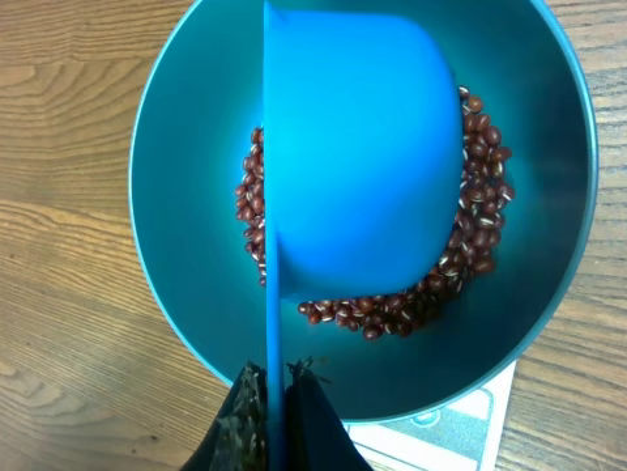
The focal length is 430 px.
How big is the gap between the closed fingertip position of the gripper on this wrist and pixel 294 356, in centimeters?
9.2

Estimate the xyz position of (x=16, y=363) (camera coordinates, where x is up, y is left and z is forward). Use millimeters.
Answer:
(-123, 287, 390)

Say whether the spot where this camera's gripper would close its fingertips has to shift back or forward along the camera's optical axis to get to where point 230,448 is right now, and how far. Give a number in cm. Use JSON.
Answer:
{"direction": "back", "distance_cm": 3.7}

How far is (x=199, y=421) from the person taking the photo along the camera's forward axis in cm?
30.0

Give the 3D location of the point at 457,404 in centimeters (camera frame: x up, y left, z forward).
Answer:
(-8.2, -6.9, 20.9)

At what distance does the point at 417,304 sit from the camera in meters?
0.18

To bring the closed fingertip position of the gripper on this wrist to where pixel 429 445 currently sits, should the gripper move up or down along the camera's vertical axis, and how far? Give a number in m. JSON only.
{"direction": "down", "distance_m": 0.072}

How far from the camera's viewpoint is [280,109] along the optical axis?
89 millimetres

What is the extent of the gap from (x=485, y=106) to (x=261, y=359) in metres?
0.14

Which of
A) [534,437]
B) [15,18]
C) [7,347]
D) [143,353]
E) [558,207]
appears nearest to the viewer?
[558,207]

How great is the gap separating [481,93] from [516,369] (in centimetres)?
13.5

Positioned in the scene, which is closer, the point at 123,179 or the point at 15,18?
the point at 123,179

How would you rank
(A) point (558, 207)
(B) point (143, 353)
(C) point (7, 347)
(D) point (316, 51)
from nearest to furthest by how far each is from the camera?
1. (D) point (316, 51)
2. (A) point (558, 207)
3. (B) point (143, 353)
4. (C) point (7, 347)

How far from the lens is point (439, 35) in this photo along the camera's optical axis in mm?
171

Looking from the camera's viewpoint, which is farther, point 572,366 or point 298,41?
point 572,366

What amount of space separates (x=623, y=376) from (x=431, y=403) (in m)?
0.12

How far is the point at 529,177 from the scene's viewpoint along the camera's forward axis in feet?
0.53

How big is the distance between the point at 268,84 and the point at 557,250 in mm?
97

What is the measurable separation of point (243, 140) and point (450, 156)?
13.8 cm

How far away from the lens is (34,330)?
0.38m

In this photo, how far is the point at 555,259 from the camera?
0.417ft

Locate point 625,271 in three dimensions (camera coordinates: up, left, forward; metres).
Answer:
(-0.016, -0.139, 0.196)

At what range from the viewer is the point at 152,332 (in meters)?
0.32

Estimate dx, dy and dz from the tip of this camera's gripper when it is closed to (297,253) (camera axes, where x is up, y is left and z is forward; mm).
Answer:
(30, -2, 0)

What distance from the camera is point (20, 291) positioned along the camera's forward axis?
381 mm

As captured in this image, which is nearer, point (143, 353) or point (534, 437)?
point (534, 437)

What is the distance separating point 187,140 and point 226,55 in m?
0.04
